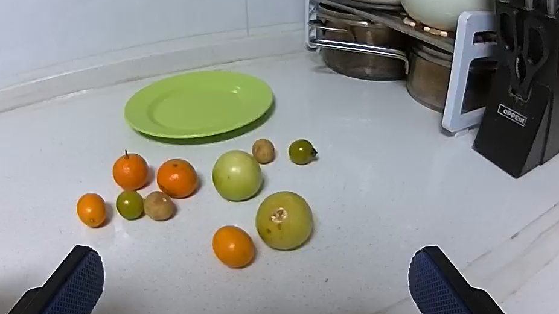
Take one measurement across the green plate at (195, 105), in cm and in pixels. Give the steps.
Physical size ~ 21.6 cm
Opposite edges: (125, 118), (271, 91)
Apparent size = sqrt((271 - 125)**2 + (118 - 91)**2) = 148 px
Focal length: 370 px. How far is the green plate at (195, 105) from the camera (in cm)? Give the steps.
Distance = focal length * physical size / apparent size = 370 * 21.6 / 148 = 54.0 cm
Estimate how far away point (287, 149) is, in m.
0.45
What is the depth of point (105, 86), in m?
0.66
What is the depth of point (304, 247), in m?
0.31
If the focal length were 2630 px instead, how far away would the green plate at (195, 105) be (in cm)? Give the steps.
Distance = focal length * physical size / apparent size = 2630 * 21.6 / 148 = 383.8 cm
